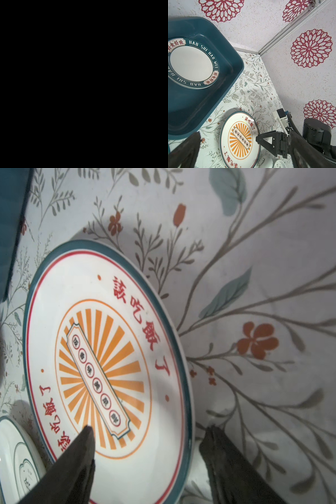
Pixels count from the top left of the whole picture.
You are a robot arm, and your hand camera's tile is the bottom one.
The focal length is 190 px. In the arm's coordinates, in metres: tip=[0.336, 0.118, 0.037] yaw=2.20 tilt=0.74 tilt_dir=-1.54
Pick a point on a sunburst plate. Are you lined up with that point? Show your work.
Sunburst plate: at (106, 357)
Going straight down, the gripper lands at: (164, 426)
Gap right in the picture ~ -0.049 m
Gap up in the picture ~ 0.030 m
Picture right, in the arm's axes = (cos(yaw), sin(yaw)) = (cos(2.20), sin(2.20)) = (-0.589, 0.808)
Picture up, in the arm's axes = (-sin(yaw), cos(yaw)) = (-0.808, -0.589)
Move = gap right * picture right + gap up * picture up = -0.049 * (-0.589, 0.808) + 0.030 * (-0.808, -0.589) = (0.005, -0.057) m
Goal = tip + move = (0.336, 0.118) + (0.005, -0.057) = (0.341, 0.061) m
Length of the move = sqrt(0.005**2 + (-0.057)**2) = 0.057 m
Lined up (within 0.02 m)? 0.057 >= 0.02, so no
